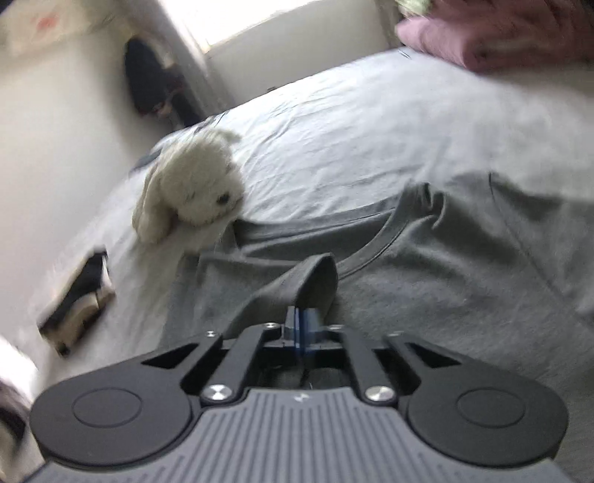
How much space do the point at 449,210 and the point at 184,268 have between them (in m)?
0.267

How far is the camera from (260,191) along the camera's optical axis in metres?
0.392

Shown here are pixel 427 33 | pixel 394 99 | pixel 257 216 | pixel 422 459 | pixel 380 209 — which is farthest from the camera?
pixel 427 33

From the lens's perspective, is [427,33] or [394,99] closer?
[394,99]

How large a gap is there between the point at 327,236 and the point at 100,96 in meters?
2.344

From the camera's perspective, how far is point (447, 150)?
0.909ft

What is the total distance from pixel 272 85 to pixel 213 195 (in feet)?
6.840

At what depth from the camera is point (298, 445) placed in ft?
0.143

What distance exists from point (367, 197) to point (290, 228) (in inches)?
3.33

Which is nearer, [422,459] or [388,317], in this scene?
[422,459]

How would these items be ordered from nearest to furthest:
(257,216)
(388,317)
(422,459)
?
(422,459)
(388,317)
(257,216)

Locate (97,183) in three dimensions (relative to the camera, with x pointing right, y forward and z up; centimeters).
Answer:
(-143.9, 155.5, 45.1)

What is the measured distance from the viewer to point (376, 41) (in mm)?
1592

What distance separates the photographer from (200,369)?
7.1 cm

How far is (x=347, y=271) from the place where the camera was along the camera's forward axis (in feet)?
0.692

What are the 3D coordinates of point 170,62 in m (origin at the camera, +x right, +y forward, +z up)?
(-1.069, 1.732, 1.526)

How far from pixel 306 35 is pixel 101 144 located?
69.41 inches

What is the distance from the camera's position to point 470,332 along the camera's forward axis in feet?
0.446

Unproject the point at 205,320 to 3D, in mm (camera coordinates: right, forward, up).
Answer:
(-82, 227, -64)

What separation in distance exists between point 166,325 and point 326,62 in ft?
7.241

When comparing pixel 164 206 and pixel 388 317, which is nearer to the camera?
pixel 388 317

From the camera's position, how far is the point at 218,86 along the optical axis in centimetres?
202.1

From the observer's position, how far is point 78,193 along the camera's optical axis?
55.07 inches
